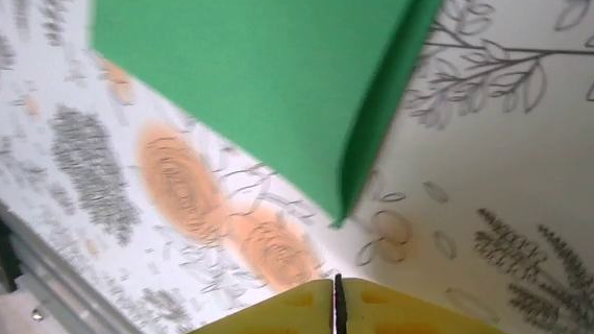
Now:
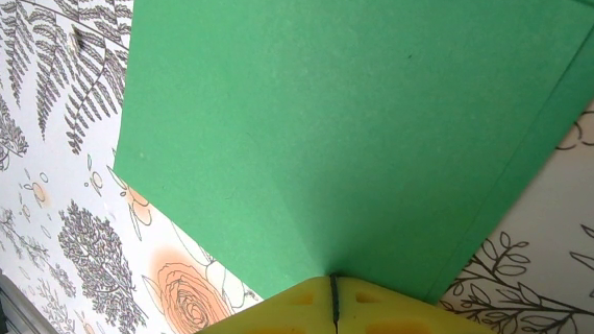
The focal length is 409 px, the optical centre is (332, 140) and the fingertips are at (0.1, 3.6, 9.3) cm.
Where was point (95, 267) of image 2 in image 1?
[87, 173]
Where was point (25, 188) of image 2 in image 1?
[16, 105]
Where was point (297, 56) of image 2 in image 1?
out of view
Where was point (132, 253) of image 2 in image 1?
[119, 143]
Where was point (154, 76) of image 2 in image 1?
out of view
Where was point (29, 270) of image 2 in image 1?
[31, 199]
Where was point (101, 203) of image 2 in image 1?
[84, 95]
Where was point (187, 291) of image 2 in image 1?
[172, 169]
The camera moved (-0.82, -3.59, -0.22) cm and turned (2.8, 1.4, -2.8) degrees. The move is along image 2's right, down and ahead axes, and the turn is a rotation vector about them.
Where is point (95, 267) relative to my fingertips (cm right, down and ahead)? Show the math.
Same point in image 1: (87, 173)
Lens distortion: small
With the camera's turn undone = (87, 173) rotated by (-2.8, -1.4, 2.8) degrees = (70, 181)
Disparity in y = 181 - 267 = -86 px
Pixels from centre = 181 - 140 = 41 px
Depth = (focal length * move down - pixels from centre * move ahead) / disparity = (409 * (-3.59) - 41 * (-0.22)) / (-86) = (-1468.31 - (-9.02)) / (-86) = -1459.29 / (-86) = 17.0 cm
Right of the camera ≈ -10.0 cm
Down from the camera ≈ 5.4 cm
Offset = (right, down, depth) - fingertips = (-10.0, 5.4, 17.0) - (0.1, 3.6, 9.3) = (-10.1, 1.8, 7.7) cm
Would the fingertips close on that exact spot? no
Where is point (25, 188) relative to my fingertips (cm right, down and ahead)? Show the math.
Same point in image 1: (16, 105)
Lens distortion: small
With the camera's turn undone = (16, 105) rotated by (-2.8, -1.4, 2.8) degrees = (3, 109)
Disparity in y = 109 - 188 = -79 px
Pixels from centre = 109 - 140 = -31 px
Depth = (focal length * move down - pixels from centre * move ahead) / disparity = (409 * (-3.59) - (-31) * (-0.22)) / (-79) = (-1468.31 - 6.82) / (-79) = -1475.13 / (-79) = 18.7 cm
Right of the camera ≈ -14.3 cm
Down from the camera ≈ 2.2 cm
Offset = (right, down, depth) - fingertips = (-14.3, 2.2, 18.7) - (0.1, 3.6, 9.3) = (-14.4, -1.4, 9.4) cm
Would the fingertips close on that exact spot? no
